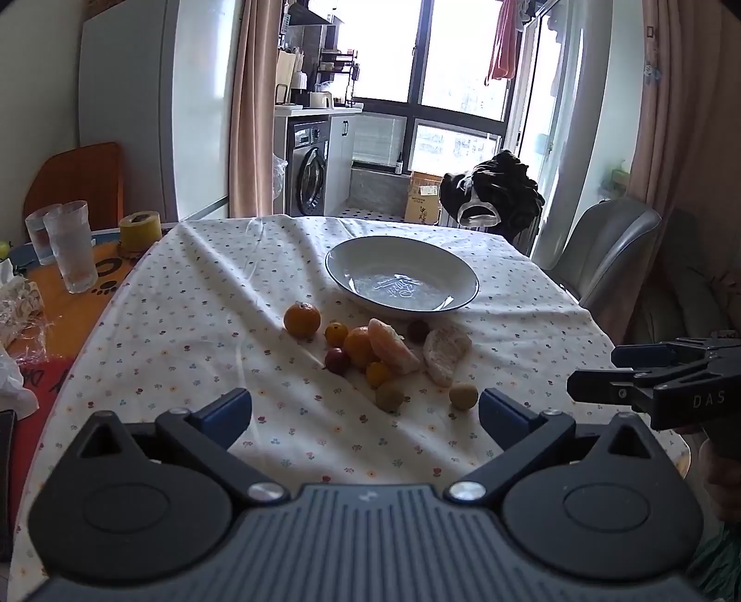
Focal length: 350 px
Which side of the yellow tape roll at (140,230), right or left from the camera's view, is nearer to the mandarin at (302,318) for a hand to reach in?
Right
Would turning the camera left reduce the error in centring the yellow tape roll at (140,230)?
Yes
